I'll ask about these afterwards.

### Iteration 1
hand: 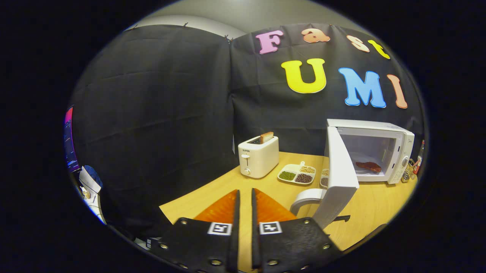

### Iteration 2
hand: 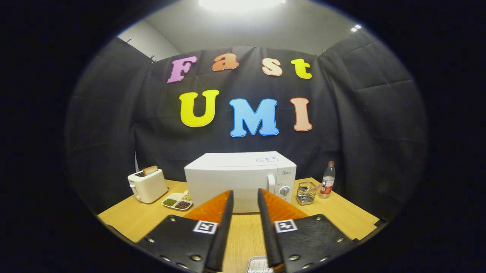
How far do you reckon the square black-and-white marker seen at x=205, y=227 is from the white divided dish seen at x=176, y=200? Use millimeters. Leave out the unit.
589
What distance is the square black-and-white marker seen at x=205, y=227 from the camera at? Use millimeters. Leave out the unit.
62
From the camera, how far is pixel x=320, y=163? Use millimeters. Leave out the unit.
829
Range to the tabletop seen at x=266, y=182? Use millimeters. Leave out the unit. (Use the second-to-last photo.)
474
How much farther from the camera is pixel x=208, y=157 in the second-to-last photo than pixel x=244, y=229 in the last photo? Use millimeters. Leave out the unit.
513
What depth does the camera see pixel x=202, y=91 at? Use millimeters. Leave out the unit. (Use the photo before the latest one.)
723
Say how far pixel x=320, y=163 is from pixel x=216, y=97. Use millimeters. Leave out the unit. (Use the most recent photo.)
966
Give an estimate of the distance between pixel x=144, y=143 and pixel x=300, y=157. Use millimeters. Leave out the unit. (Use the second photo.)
1211
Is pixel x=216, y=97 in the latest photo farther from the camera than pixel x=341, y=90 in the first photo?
Yep
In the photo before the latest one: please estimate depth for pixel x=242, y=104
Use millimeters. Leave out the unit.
917
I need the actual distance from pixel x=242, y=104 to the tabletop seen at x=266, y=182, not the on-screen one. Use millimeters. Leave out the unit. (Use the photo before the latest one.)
688
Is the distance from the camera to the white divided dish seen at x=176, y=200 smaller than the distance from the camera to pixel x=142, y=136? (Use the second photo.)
Yep
